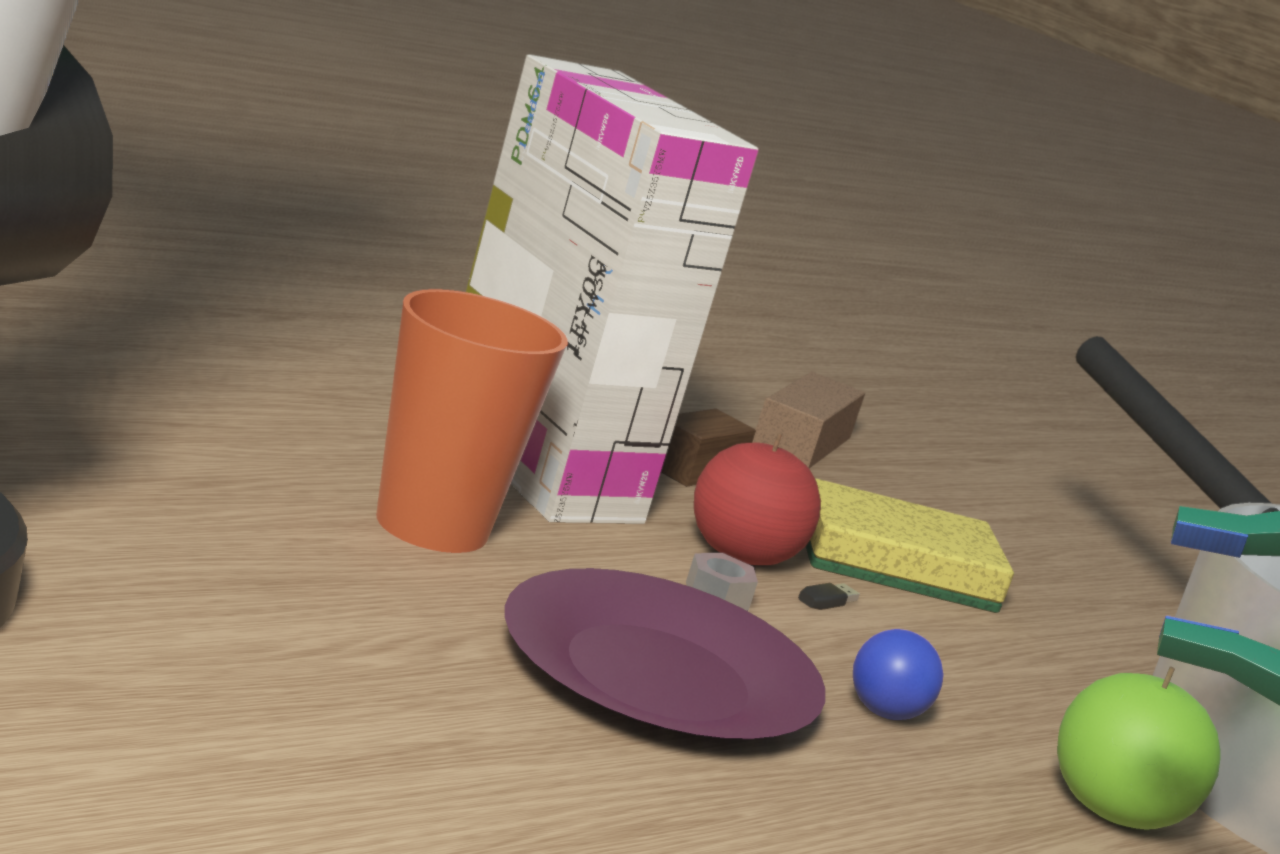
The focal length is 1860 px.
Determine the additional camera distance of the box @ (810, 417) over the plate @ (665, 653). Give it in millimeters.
306 millimetres
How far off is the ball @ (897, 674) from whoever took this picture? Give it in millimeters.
863 millimetres
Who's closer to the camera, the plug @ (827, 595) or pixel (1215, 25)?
the plug @ (827, 595)
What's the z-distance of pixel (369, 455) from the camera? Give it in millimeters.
1012 millimetres
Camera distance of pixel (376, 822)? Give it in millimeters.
686 millimetres
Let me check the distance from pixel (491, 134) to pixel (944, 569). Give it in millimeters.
989 millimetres
